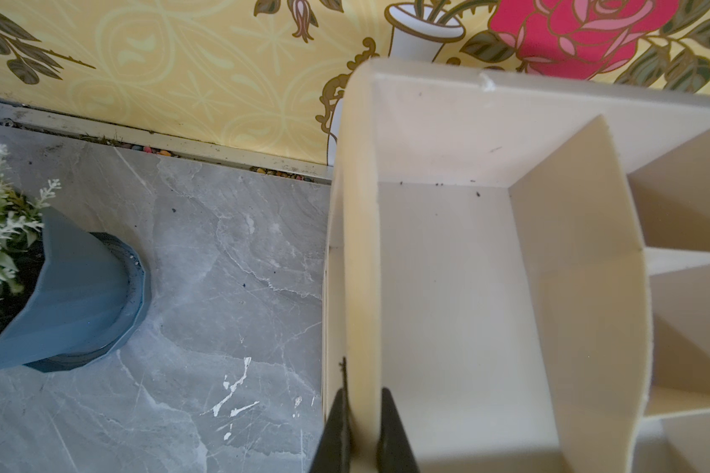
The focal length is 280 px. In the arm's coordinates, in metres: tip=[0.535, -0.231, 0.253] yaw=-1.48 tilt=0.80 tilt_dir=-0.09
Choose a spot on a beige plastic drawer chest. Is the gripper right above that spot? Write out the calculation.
Beige plastic drawer chest: at (360, 263)
Where the gripper would land: (358, 404)
Offset right in the image ≈ -0.003 m
Offset up in the image ≈ 0.039 m
Image right, in the arm's axes = (cos(yaw), sin(yaw)) = (cos(-1.48), sin(-1.48)) = (0.091, -0.996)
Image up, in the arm's axes = (-sin(yaw), cos(yaw)) = (0.996, 0.091)
Move = offset right × image right + offset up × image up = -0.003 × (0.091, -0.996) + 0.039 × (0.996, 0.091) = (0.039, 0.007) m
Goal = tip + move = (0.535, -0.231) + (0.039, 0.007) = (0.574, -0.224) m
Distance to move = √(0.039² + 0.007²) = 0.040 m
Lined up (within 0.02 m)? 0.040 ≥ 0.02, so no
